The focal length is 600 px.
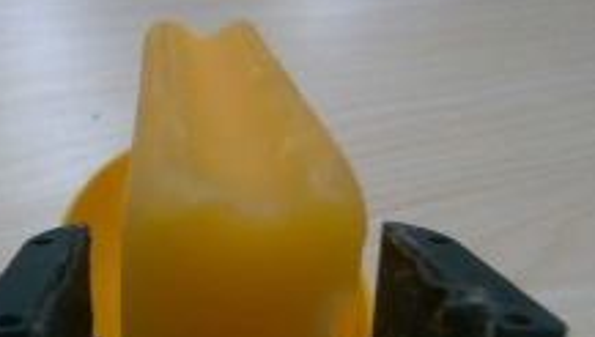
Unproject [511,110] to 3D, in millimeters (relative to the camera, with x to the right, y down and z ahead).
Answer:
(108, -29, 337)

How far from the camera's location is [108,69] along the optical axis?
32.2 cm

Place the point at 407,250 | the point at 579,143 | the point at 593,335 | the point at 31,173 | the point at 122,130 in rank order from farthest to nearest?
the point at 579,143, the point at 122,130, the point at 31,173, the point at 593,335, the point at 407,250

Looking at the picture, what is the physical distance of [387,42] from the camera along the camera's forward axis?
1.269ft

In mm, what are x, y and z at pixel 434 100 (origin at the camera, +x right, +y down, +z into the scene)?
(70, -35, 337)

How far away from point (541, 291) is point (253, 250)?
0.623 ft

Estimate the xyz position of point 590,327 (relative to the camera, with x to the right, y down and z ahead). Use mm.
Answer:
(99, 55, 220)

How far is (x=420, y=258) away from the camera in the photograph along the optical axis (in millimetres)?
92

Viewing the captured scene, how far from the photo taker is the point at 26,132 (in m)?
0.265

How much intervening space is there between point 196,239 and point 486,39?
1.222 ft

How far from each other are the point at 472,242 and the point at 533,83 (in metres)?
0.153

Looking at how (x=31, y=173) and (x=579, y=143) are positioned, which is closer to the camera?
(x=31, y=173)

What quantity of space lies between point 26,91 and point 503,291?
0.276m

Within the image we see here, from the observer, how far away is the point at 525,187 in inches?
11.14

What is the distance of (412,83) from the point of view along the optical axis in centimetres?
34.9

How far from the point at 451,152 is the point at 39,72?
215 millimetres

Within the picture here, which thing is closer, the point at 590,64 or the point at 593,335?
the point at 593,335

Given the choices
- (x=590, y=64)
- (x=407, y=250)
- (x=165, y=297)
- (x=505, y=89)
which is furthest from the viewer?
(x=590, y=64)

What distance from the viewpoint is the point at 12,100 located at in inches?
11.28

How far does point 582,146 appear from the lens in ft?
1.037

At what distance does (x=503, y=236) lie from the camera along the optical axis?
253 mm

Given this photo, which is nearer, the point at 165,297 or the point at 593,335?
the point at 165,297
